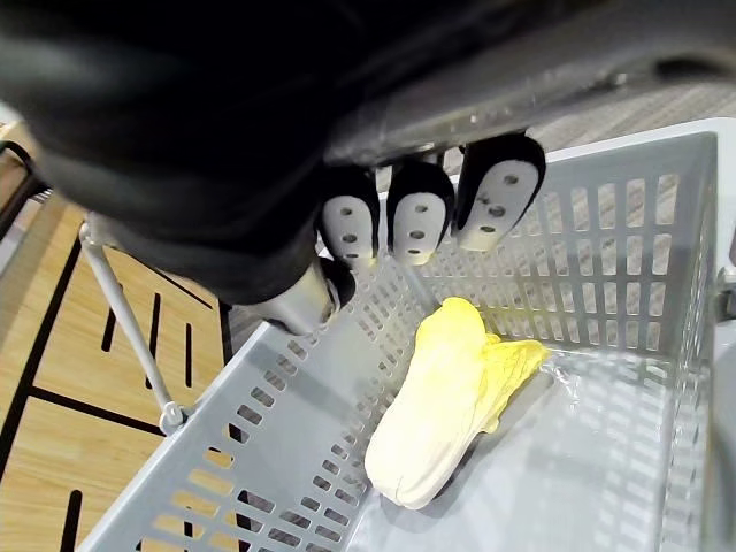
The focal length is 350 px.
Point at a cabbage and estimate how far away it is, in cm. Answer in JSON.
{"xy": [449, 401], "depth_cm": 28.4}
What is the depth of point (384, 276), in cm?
31.3
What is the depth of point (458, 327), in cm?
31.9
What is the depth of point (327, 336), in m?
0.269
